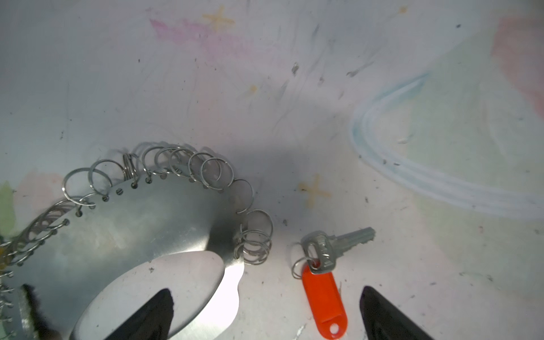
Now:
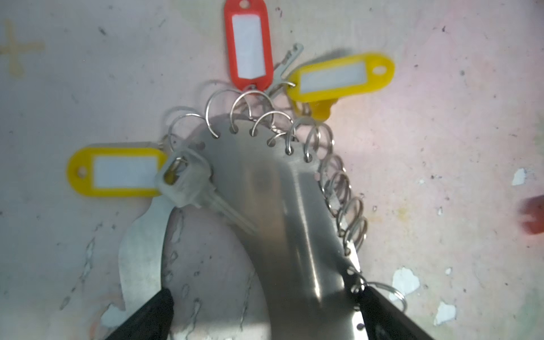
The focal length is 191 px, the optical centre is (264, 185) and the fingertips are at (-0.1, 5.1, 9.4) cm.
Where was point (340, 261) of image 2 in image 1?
out of view
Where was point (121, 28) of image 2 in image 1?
[377, 202]
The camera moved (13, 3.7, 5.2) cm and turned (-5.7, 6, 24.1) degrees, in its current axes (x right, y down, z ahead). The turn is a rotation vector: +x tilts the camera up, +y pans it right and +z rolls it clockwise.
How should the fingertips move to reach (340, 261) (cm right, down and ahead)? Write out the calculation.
Same point in image 1: out of view, so can't triangulate
Depth ≈ 10.2 cm
Right of the camera ≈ 4.1 cm
Down from the camera ≈ 3.7 cm
From the fingertips = (right, down, depth) − fingertips = (4.1, 3.7, 10.2) − (-0.1, 5.1, 9.4) = (4.2, -1.4, 0.8) cm
Between the fingers? maybe
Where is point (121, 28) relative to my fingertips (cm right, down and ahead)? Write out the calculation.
Same point in image 1: (377, 202)
Lens distortion: small
Corrected for the turn = (377, 202) rotated by (5.7, -6, -24.1) degrees = (346, 142)
Parallax in x = 346 − 121 = 225 px
Pixels from centre = 346 − 264 = 82 px
Depth = (focal length × move right − pixels from centre × move ahead) ÷ parallax = (191 × 13 − 82 × 5.2) ÷ 225 = (2483 − 426.4) ÷ 225 = 2056.6 ÷ 225 = 9.1 cm
Right of the camera ≈ -6.8 cm
Down from the camera ≈ -7.0 cm
From the fingertips = (right, down, depth) − fingertips = (-6.8, -7.0, 9.1) − (-0.1, 5.1, 9.4) = (-6.7, -12.1, -0.3) cm
Between the fingers? no
